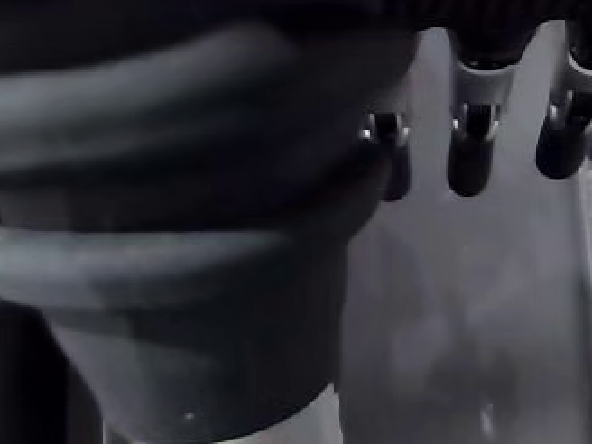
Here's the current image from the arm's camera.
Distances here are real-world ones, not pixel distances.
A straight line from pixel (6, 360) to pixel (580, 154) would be 5.8 inches long.
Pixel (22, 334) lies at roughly 3.7 inches from the camera.
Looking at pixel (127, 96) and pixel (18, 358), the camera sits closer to pixel (127, 96).
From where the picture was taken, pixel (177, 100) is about 2.0 inches away.
